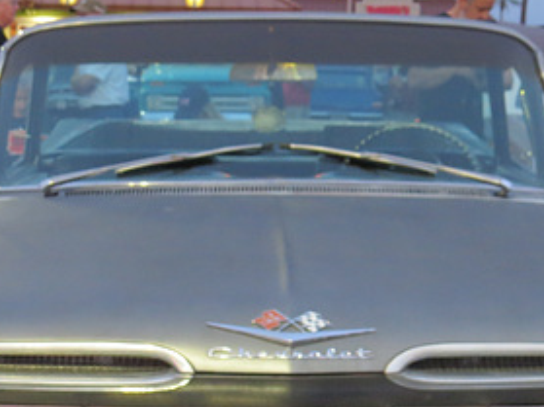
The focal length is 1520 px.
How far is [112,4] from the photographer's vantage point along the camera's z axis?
148 ft

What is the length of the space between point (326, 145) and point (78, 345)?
1.46 m

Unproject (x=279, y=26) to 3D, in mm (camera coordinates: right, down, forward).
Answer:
(24, -527, 4525)

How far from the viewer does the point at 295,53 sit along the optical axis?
4427mm

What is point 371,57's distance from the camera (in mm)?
4427

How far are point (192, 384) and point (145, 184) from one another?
48.2 inches

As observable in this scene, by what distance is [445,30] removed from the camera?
4.56 metres

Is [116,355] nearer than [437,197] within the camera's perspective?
Yes

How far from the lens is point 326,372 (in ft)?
9.45

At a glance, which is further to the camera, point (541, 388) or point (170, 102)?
point (170, 102)

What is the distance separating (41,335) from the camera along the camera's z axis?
296 cm

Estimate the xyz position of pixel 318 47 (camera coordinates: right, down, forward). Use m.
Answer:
(0.14, -0.46, 4.45)

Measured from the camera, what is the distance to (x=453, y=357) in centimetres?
293

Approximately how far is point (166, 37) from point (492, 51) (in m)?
0.97

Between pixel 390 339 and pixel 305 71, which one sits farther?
pixel 305 71

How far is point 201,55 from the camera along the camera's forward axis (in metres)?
4.44

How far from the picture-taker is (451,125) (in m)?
4.35

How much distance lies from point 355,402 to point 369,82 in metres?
1.61

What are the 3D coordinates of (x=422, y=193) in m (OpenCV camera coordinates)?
(0.40, -0.03, 4.00)

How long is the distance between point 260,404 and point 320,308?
0.25m

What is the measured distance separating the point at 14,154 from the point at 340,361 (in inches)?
69.2
